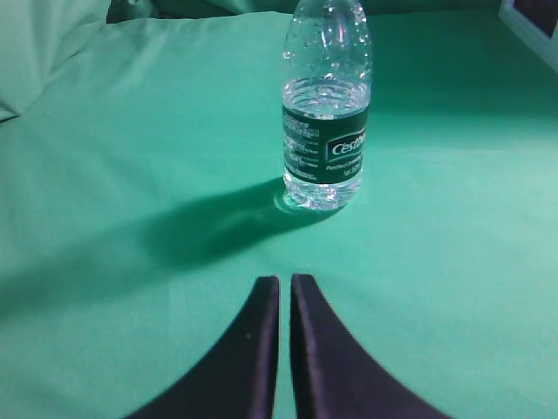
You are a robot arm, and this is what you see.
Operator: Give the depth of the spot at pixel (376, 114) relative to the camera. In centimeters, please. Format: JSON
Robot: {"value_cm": 44.4}
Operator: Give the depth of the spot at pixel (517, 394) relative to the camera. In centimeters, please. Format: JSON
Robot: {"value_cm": 22.5}
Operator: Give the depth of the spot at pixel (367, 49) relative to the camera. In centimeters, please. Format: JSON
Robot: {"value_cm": 27.2}
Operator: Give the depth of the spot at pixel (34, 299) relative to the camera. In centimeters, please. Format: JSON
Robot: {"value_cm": 28.6}
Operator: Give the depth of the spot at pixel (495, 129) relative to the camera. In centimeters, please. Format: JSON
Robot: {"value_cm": 41.0}
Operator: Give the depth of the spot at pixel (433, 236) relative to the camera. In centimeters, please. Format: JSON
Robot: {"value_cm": 30.8}
